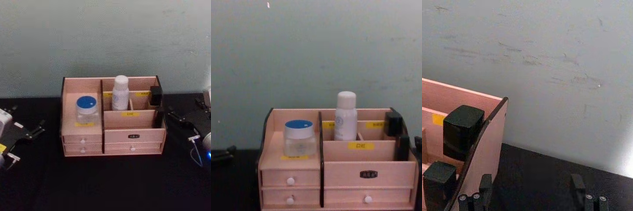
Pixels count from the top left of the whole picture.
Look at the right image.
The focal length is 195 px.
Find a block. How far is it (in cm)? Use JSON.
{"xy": [463, 130], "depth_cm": 17.0}
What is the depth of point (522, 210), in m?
0.269
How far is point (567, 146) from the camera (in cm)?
38.4
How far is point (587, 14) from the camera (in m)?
0.275
